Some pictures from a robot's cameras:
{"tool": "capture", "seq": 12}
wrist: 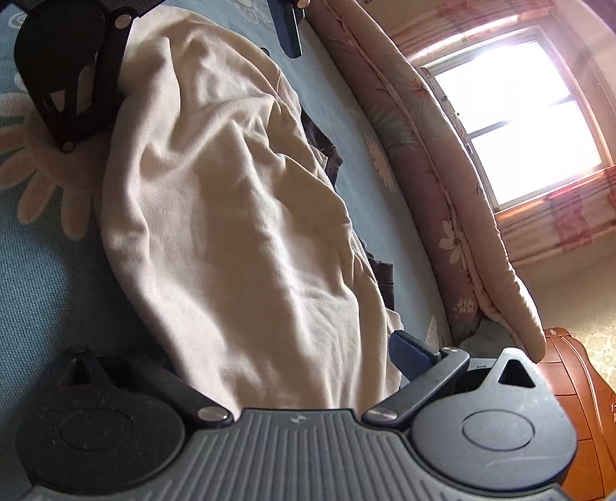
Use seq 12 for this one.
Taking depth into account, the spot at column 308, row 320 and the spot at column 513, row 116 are 2.69m apart.
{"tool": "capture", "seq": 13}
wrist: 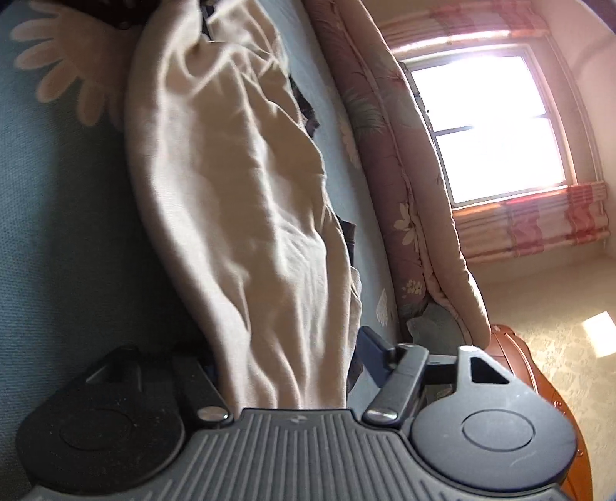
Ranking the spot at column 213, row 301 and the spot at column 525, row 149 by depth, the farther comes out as the spot at column 525, row 149.
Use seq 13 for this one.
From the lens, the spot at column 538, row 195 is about 1.68m away.
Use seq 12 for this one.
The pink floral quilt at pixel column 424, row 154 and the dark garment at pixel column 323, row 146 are 0.51m apart.
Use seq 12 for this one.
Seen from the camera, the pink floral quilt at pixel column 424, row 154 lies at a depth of 0.70m.
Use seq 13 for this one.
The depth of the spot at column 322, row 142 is 0.41m.
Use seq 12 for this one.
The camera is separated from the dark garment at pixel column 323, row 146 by 0.33m.
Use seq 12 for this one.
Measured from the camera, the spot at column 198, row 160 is 0.16m away.
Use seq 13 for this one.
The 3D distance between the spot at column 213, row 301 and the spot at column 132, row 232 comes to 0.05m.
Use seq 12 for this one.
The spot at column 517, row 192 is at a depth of 1.82m.
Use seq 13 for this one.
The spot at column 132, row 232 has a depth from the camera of 0.11m.
